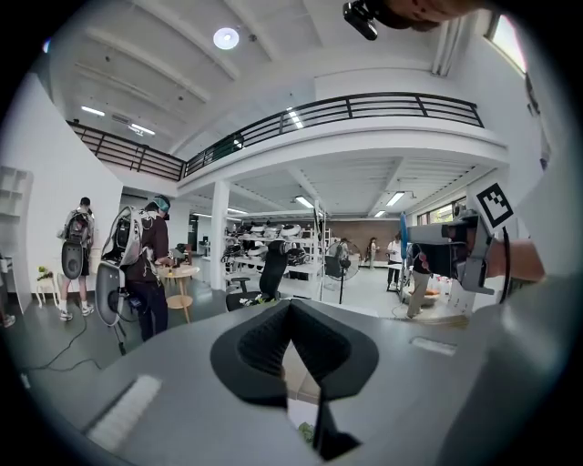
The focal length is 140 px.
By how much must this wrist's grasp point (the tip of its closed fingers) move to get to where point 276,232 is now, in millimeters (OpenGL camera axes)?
(-248, 47, -2115)

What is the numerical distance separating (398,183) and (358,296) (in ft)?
10.13

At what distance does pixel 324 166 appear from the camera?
8.279 ft

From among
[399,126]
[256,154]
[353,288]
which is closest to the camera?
[399,126]

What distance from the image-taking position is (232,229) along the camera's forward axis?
2712 millimetres

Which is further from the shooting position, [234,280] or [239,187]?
[239,187]

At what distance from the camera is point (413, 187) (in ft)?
9.38

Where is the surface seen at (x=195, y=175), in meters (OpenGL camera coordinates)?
(-2.459, 1.469, -2.962)

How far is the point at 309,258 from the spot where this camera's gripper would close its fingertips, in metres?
2.28

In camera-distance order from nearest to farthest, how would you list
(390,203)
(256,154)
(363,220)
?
(256,154) < (390,203) < (363,220)

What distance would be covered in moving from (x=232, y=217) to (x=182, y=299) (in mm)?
1649

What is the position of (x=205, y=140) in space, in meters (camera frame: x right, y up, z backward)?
(-3.857, 4.135, -4.906)

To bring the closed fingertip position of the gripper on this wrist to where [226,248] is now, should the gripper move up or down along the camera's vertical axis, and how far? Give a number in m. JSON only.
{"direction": "down", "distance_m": 0.285}

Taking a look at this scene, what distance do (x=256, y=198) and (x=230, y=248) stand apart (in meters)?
2.26

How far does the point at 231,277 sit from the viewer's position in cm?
267.0

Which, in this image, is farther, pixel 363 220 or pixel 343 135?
pixel 363 220

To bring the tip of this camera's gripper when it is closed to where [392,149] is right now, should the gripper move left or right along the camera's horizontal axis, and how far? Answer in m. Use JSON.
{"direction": "right", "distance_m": 1.312}

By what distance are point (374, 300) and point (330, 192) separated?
125.92 inches

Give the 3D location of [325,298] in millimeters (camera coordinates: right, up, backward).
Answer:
(873, -1674, -3223)

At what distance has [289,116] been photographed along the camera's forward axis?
2243 millimetres

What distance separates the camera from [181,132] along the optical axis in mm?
4081

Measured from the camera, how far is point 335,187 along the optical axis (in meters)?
3.57

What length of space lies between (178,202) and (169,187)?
1130 millimetres

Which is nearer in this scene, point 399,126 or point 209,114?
point 399,126

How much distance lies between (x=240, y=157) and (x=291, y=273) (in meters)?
2.48

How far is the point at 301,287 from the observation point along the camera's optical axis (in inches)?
86.44

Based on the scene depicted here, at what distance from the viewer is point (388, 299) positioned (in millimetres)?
2757
